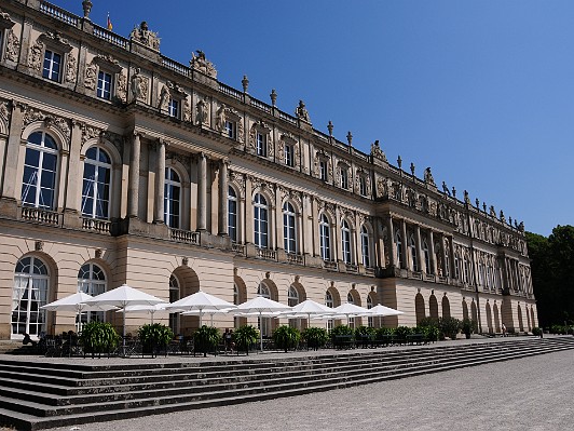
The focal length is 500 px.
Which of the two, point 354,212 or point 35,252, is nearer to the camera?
point 35,252

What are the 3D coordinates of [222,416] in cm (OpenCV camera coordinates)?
(-132, 414, 1031)

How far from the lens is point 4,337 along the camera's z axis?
18353 millimetres

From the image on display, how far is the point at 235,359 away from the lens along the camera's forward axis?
1586 cm

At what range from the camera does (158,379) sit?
12112 millimetres

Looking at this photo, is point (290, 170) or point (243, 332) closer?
point (243, 332)

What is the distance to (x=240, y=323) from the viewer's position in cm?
2835

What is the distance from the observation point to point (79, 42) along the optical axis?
2288 cm

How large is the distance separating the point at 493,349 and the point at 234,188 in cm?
1774

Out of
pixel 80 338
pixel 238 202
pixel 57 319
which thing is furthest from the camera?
pixel 238 202

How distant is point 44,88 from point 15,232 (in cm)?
636

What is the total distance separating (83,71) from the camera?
22.8 m

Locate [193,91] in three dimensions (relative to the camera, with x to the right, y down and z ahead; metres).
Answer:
(-5.17, -6.87, 27.66)

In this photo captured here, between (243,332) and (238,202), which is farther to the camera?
(238,202)

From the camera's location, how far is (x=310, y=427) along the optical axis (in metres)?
9.09

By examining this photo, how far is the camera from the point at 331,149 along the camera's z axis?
38565 mm

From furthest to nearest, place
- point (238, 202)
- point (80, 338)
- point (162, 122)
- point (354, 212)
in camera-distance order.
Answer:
point (354, 212), point (238, 202), point (162, 122), point (80, 338)

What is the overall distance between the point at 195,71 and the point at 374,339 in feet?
58.1

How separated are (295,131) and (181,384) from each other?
82.3ft

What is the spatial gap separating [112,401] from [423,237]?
136ft

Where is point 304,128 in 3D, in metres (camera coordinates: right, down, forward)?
(1.27, -6.25, 35.87)

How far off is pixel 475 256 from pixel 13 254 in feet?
170

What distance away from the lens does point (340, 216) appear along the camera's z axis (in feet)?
126
